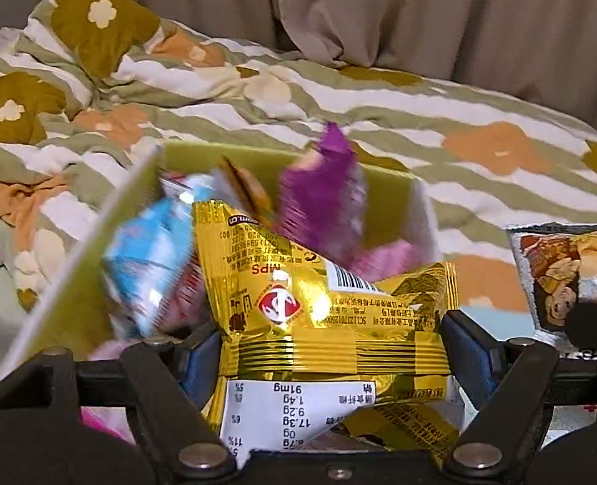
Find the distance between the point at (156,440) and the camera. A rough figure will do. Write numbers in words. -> sixty-seven millimetres
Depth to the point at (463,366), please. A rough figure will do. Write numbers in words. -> one hundred seventeen millimetres
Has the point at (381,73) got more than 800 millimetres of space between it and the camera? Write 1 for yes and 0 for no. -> 1
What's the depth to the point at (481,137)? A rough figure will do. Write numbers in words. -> nine hundred eighty-one millimetres
